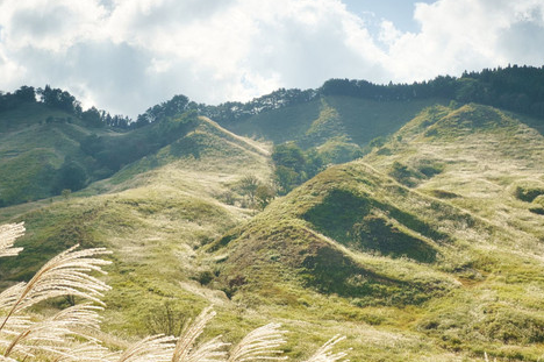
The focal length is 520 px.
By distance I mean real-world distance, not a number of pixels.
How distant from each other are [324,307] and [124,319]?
23.0m

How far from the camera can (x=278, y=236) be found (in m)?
77.1

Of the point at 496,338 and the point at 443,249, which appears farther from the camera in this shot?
the point at 443,249

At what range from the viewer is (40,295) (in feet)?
9.81

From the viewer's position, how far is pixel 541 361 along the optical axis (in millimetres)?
41808

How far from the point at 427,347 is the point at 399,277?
66.7ft

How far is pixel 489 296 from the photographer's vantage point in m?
60.2

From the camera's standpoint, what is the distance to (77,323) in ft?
10.3

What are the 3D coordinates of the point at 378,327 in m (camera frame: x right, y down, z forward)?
(11.17, 15.71, 55.04)

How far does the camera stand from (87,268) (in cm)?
283

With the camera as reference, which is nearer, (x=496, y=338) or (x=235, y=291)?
(x=496, y=338)

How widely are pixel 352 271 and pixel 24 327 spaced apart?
67896 millimetres

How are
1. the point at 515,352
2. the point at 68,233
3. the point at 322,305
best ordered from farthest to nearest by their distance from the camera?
the point at 68,233
the point at 322,305
the point at 515,352

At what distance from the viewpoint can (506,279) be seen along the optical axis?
6658 cm

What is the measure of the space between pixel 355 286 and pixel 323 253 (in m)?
7.93

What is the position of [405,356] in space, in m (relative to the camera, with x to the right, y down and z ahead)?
(11.08, 14.87, 43.55)

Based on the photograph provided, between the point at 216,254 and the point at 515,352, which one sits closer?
the point at 515,352

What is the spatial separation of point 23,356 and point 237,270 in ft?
222

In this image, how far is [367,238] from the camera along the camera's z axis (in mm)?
80300

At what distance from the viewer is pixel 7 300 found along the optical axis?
128 inches

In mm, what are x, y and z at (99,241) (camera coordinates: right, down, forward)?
(-24869, 8901, 73119)

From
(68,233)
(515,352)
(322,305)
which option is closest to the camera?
(515,352)

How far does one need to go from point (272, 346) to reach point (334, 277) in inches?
2601
